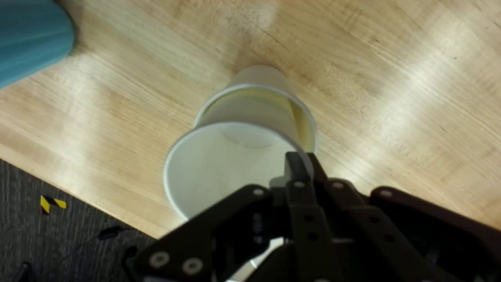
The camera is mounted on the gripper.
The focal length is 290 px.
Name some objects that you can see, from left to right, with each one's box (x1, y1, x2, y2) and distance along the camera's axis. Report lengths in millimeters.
- blue cup: [0, 0, 75, 89]; 198 mm
- yellow black tape: [40, 195, 67, 215]; 1661 mm
- black cable: [40, 226, 135, 279]; 1731 mm

